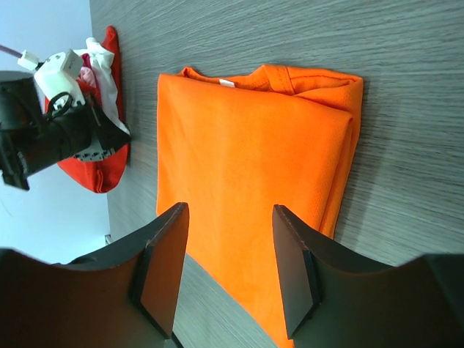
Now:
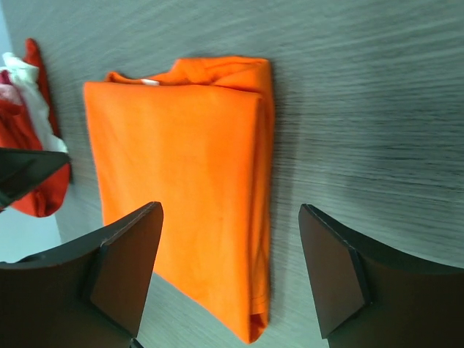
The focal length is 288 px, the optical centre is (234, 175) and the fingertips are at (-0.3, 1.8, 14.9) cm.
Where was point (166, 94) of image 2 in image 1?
[242, 97]
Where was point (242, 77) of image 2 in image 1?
[330, 92]
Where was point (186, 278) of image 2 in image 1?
[234, 279]
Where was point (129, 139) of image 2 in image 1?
[196, 135]
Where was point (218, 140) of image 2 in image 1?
[293, 151]
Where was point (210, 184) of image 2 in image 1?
[277, 193]
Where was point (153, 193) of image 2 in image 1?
[213, 191]
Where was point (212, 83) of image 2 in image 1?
[295, 94]
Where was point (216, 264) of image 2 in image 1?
[269, 272]
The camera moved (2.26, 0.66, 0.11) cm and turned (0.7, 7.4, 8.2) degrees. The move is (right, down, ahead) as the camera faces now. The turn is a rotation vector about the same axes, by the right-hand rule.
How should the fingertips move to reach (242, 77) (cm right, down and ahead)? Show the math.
Match in image 1: (330, 92)
Lens distortion: small
Without the rotation = (330, 92) rotated by (-0.7, -7.4, -8.2) degrees = (278, 88)
Shift in x = 278 - 242 = 36 px
Pixels from centre = 278 - 234 = 44 px
Depth = (focal length · move right - pixels from centre · move ahead) / shift = (288 · 2.26 - 44 · 0.11) / 36 = (650.88 - 4.84) / 36 = 646.04 / 36 = 17.9 cm
Right of the camera = (x - centre x) · depth / focal length = (242 - 234) · 17.9 / 288 = 0.5 cm
Down from the camera = (y - centre y) · depth / focal length = (77 - 175) · 17.9 / 288 = -6.1 cm
Offset = (right, down, depth) - fingertips = (0.5, -6.1, 17.9) - (-0.3, 1.8, 14.9) = (0.8, -7.9, 3.0) cm
Between the fingers? no
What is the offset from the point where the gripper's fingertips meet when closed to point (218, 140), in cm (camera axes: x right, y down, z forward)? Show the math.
Match in image 1: (293, 151)
Lens distortion: small
Without the rotation = (293, 151) rotated by (-0.7, -7.4, -8.2) degrees = (251, 150)
Shift in x = 251 - 218 = 33 px
Pixels from centre = 251 - 234 = 17 px
Depth = (focal length · move right - pixels from centre · move ahead) / shift = (288 · 2.26 - 17 · 0.11) / 33 = (650.88 - 1.87) / 33 = 649.01 / 33 = 19.7 cm
Right of the camera = (x - centre x) · depth / focal length = (218 - 234) · 19.7 / 288 = -1.1 cm
Down from the camera = (y - centre y) · depth / focal length = (140 - 175) · 19.7 / 288 = -2.4 cm
Offset = (right, down, depth) - fingertips = (-1.1, -2.4, 19.7) - (-0.3, 1.8, 14.9) = (-0.8, -4.2, 4.8) cm
Between the fingers? no
